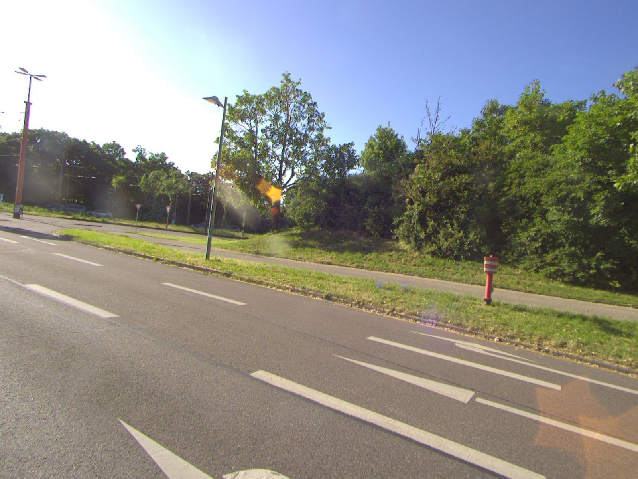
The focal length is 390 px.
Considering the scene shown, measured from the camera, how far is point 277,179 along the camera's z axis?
101 feet

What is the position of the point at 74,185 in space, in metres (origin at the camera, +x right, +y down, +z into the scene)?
(-43.61, -9.18, 71.19)

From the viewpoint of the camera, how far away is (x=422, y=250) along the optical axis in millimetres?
19729

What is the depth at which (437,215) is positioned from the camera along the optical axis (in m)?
20.1

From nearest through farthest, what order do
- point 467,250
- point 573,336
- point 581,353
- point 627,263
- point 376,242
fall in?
point 581,353 < point 573,336 < point 627,263 < point 467,250 < point 376,242

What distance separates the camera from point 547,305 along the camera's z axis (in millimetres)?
11529

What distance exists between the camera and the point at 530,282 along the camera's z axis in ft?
49.7

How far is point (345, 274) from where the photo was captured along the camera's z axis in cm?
1520

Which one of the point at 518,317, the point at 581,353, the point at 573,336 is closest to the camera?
the point at 581,353

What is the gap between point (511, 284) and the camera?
15.3 meters

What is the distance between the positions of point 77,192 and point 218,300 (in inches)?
2988

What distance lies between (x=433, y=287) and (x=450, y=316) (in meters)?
4.43

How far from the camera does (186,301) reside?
827cm

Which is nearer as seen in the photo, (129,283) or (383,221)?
(129,283)

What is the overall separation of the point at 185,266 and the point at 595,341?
40.8ft

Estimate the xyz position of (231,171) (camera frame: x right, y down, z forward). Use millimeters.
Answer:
(-5678, -4224, 25886)

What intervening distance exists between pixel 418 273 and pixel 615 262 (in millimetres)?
7108

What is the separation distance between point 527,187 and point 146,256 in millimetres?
16650

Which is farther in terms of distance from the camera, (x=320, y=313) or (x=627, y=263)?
(x=627, y=263)

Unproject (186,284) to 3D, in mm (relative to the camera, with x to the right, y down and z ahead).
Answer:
(-3557, 1168, 10570)

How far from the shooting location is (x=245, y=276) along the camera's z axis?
1302 cm

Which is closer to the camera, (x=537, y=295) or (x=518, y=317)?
(x=518, y=317)

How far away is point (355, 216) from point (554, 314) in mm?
15923
